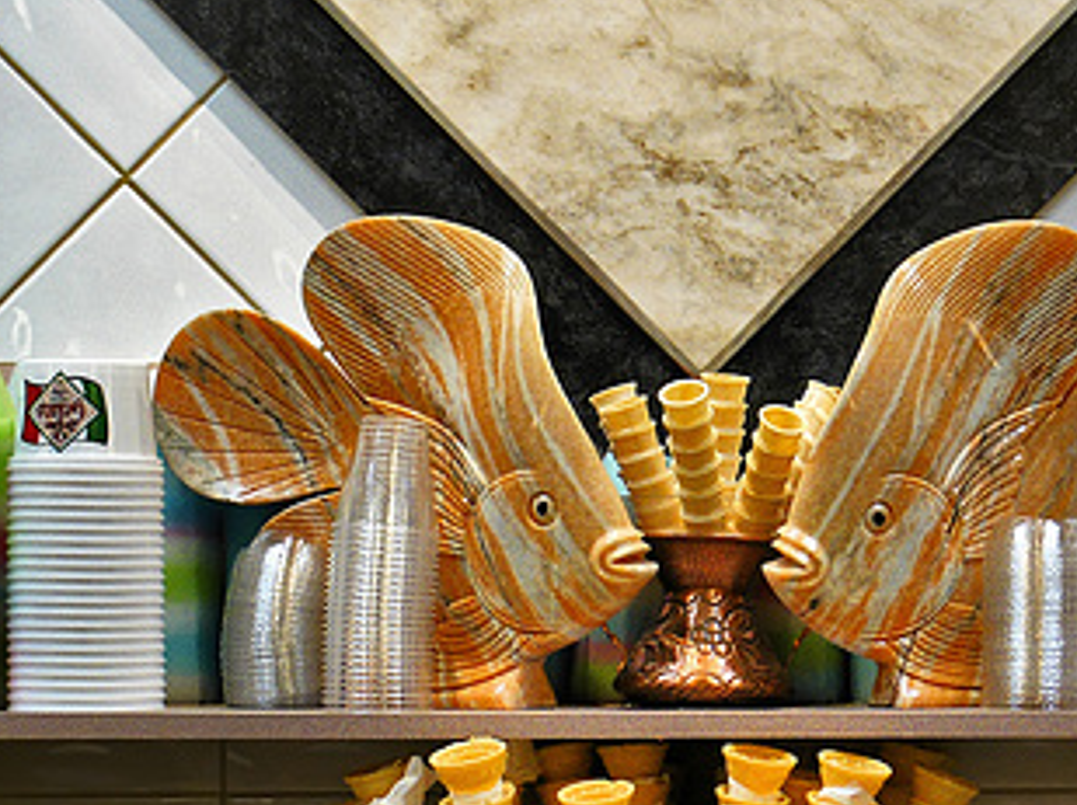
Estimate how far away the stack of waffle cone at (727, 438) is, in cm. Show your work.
Endpoints: (707, 373), (729, 504)
Actual size ≈ 10.2 cm
Size in the image = √((729 − 707)² + (504 − 373)²) = 133 px
Focal length ≈ 1900 px
Depth = focal length × actual size / size in the image = 1900 × 10.2 / 133 = 145.7 cm
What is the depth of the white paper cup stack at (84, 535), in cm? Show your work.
Endpoints: (86, 358), (84, 712)
Actual size ≈ 25.9 cm
Size in the image = √((86 − 84)² + (712 − 358)²) = 354 px
Depth = focal length × actual size / size in the image = 1900 × 25.9 / 354 = 139.0 cm
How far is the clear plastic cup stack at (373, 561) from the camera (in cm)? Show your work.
Endpoints: (390, 410), (375, 712)
Actual size ≈ 21.8 cm
Size in the image = √((390 − 375)² + (712 − 410)²) = 302 px
Depth = focal length × actual size / size in the image = 1900 × 21.8 / 302 = 137.2 cm
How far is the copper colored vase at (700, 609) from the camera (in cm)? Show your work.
Endpoints: (700, 535), (700, 707)
Actual size ≈ 12.9 cm
Size in the image = 707 − 535 = 172 px
Depth = focal length × actual size / size in the image = 1900 × 12.9 / 172 = 142.5 cm
